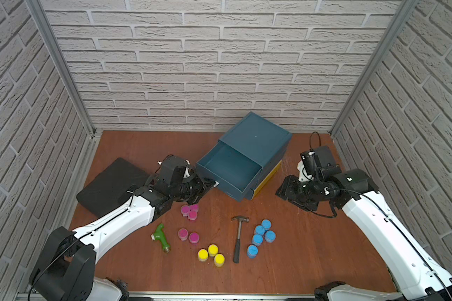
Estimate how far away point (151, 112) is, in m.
1.19
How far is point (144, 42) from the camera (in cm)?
93.2
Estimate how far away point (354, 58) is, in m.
0.98
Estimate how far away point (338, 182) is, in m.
0.51
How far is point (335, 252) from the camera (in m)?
0.88
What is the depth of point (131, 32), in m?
0.90
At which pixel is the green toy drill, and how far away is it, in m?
(159, 235), 0.888 m
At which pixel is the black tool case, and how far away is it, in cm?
(105, 176), 101.3 cm
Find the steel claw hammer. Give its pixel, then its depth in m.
(240, 219), 0.934 m
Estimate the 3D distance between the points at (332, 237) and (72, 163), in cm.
107.6
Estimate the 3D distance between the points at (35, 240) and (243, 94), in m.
0.97
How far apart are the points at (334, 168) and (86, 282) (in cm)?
55.6
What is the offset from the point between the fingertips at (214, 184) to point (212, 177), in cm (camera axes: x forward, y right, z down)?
-0.4, -0.8, -2.3
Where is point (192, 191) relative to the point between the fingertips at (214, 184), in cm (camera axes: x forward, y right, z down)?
-9.8, -7.0, 0.8
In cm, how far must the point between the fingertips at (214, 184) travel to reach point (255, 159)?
15.9
